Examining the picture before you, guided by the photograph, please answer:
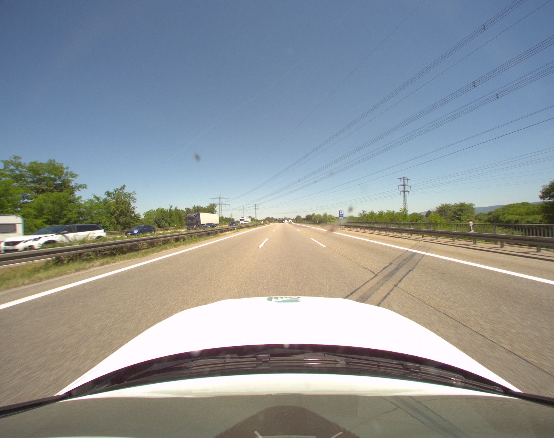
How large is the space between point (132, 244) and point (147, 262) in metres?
4.04

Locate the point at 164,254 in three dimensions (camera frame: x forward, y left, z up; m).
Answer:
(9.92, 5.57, -1.72)

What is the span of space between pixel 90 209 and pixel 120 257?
99.2 feet

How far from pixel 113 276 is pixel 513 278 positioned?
1040cm

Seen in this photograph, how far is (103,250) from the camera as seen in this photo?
919 cm

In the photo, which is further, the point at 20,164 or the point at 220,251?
the point at 20,164

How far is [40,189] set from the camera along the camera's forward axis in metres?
29.7

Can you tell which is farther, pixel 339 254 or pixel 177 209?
pixel 177 209

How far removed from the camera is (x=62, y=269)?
6.58 metres

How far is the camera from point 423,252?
29.5 ft

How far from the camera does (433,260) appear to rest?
742cm

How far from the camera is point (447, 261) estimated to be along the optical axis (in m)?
7.23

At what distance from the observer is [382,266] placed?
259 inches

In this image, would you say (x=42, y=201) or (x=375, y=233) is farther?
(x=42, y=201)

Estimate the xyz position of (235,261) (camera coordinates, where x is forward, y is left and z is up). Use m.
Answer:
(7.85, 1.73, -1.62)

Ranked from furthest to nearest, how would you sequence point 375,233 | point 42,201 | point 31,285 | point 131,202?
point 131,202 > point 42,201 > point 375,233 > point 31,285

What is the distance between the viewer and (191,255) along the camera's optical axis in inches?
370

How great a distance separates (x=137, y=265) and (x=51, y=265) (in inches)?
103

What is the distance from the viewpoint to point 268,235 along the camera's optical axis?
20.3 m

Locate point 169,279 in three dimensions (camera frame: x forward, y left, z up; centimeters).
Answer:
(553, 297, -162)

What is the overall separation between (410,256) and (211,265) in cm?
759

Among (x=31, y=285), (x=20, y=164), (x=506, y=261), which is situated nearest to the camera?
(x=31, y=285)

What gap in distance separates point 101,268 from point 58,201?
32.7 metres
